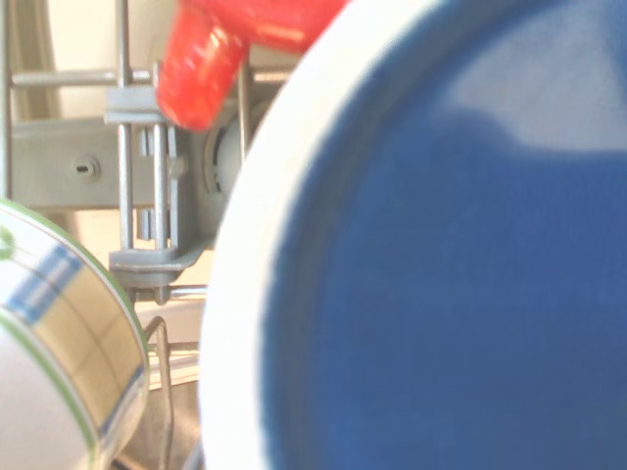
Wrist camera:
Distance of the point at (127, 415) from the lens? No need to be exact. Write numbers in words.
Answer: one hundred twenty-six millimetres
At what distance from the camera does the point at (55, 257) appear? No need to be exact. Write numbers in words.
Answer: one hundred seventeen millimetres
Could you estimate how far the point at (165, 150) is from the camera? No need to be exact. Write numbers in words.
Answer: one hundred fifty-eight millimetres
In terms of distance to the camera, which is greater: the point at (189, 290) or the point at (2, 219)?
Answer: the point at (189, 290)
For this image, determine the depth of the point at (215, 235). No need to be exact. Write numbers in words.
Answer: one hundred seventy-nine millimetres
